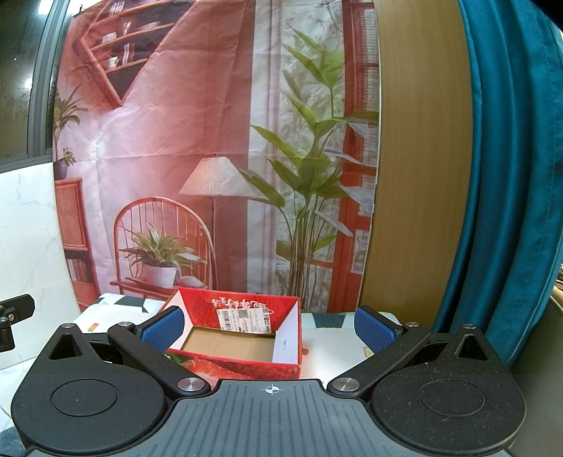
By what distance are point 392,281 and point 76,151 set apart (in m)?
1.295

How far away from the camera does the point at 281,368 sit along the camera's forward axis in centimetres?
40.7

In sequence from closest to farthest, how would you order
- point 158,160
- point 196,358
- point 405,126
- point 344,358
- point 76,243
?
1. point 196,358
2. point 344,358
3. point 405,126
4. point 158,160
5. point 76,243

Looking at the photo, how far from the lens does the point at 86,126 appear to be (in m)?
0.758

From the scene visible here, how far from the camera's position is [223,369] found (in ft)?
1.382

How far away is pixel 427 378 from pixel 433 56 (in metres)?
0.956

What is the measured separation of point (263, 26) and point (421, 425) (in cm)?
92.8

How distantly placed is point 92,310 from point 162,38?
0.958m

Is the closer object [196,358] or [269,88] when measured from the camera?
[196,358]

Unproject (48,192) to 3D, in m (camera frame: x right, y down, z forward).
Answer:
(-1.055, -0.257, 0.914)

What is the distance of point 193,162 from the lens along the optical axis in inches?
30.94

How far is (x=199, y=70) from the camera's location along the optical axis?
2.240 feet

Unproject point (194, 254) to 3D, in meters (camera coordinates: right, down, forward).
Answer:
(-0.256, 0.032, 0.891)

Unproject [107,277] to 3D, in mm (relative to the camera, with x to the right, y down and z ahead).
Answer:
(-679, 135, 959)

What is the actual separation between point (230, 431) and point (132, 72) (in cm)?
103.4

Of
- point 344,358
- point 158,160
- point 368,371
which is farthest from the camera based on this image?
point 158,160

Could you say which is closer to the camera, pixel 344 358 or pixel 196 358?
pixel 196 358

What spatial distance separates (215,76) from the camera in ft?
2.258

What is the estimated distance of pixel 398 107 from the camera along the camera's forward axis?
648mm

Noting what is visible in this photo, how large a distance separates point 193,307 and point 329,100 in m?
0.707

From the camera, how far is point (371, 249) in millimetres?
818

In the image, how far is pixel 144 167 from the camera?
2.634 feet

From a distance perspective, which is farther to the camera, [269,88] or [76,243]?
[76,243]
